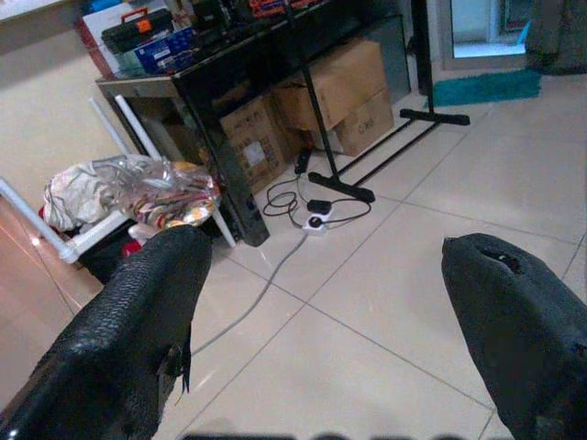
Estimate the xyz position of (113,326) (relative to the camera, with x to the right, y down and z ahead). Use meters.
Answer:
(-0.031, 0.018, 0.062)

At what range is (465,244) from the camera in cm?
9.6

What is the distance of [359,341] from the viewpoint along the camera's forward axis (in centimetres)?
101.1

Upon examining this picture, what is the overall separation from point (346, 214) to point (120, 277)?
1.374 meters

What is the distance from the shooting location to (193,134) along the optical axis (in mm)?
1208

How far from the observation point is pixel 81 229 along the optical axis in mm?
1397

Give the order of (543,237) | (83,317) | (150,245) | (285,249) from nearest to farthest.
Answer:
(83,317)
(150,245)
(543,237)
(285,249)

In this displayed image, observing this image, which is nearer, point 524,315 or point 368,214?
point 524,315

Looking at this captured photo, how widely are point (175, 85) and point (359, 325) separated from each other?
862 millimetres

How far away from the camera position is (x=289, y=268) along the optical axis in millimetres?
1295

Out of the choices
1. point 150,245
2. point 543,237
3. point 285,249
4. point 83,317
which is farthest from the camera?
point 285,249

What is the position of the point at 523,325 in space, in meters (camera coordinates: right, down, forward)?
(0.041, 0.020, 0.068)

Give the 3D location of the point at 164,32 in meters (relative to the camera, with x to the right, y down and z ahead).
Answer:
(-0.497, -0.687, 1.385)

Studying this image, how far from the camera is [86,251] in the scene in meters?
1.388

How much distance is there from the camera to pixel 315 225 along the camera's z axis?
4.492 ft

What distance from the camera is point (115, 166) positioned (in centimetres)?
128.7

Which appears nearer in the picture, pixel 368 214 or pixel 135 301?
pixel 135 301

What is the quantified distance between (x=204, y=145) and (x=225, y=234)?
0.365 m

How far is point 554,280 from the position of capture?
7.3 centimetres

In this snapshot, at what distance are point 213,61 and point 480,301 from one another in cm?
119.4

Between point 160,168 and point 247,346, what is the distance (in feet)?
1.989

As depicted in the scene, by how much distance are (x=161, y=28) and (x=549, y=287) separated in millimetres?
1591

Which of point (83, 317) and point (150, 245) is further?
point (150, 245)
